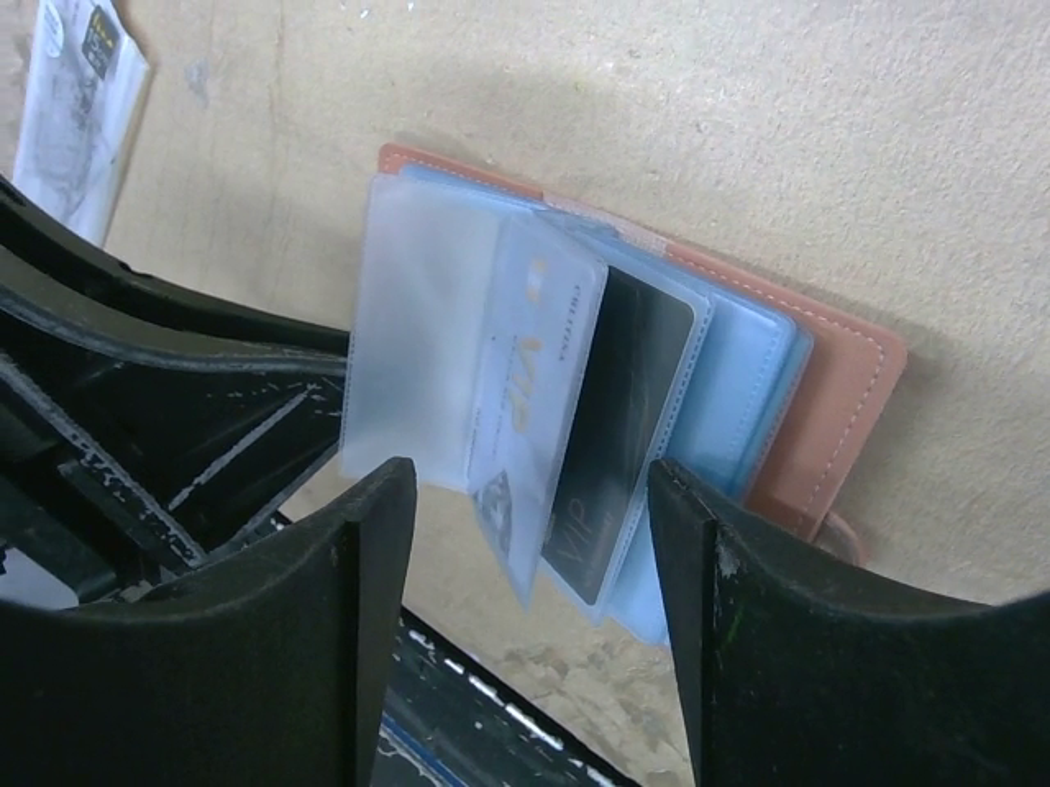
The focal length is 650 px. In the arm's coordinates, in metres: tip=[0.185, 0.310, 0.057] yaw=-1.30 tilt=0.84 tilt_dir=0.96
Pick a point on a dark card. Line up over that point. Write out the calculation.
Dark card: at (624, 427)
Where the gripper would land: (587, 440)
Offset right in the image ~ 0.012 m
Offset up in the image ~ 0.006 m
Image right, in the arm's axes = (cos(yaw), sin(yaw)) = (cos(-1.30), sin(-1.30)) = (0.267, -0.964)
Image up, in the arm's axes = (-sin(yaw), cos(yaw)) = (0.964, 0.267)
Move = offset right * image right + offset up * image up = 0.012 * (0.267, -0.964) + 0.006 * (0.964, 0.267) = (0.009, -0.010) m
Goal = tip + move = (0.185, 0.310) + (0.009, -0.010) = (0.194, 0.300) m
Distance to move = sqrt(0.009**2 + (-0.010)**2) = 0.013 m
Already lined up (within 0.02 m)? 0.013 < 0.02, so yes
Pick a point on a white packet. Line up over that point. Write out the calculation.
White packet: at (74, 99)
Where the gripper would land: (587, 440)
Offset right in the image ~ -0.282 m
Offset up in the image ~ 0.110 m
Image right, in the arm's axes = (cos(yaw), sin(yaw)) = (cos(-1.30), sin(-1.30)) = (0.267, -0.964)
Image up, in the arm's axes = (-sin(yaw), cos(yaw)) = (0.964, 0.267)
Move = offset right * image right + offset up * image up = -0.282 * (0.267, -0.964) + 0.110 * (0.964, 0.267) = (0.031, 0.301) m
Goal = tip + move = (0.185, 0.310) + (0.031, 0.301) = (0.216, 0.611) m
Distance to move = sqrt(0.031**2 + 0.301**2) = 0.303 m
Already lined up (within 0.02 m)? 0.303 >= 0.02, so no
